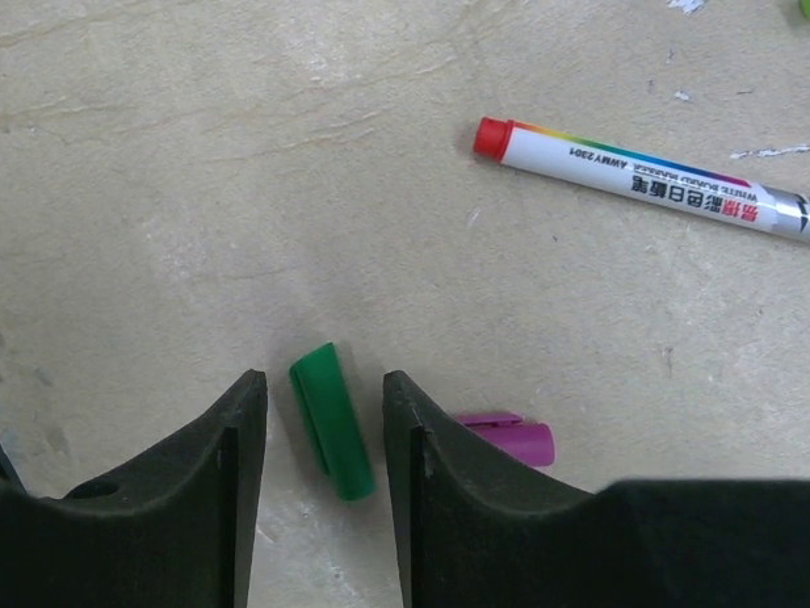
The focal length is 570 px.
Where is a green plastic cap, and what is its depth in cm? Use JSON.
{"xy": [320, 390], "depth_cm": 14.8}
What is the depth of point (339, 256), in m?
0.15
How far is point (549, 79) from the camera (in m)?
0.14
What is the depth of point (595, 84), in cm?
14.2
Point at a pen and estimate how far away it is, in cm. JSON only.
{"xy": [714, 196], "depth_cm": 13.1}
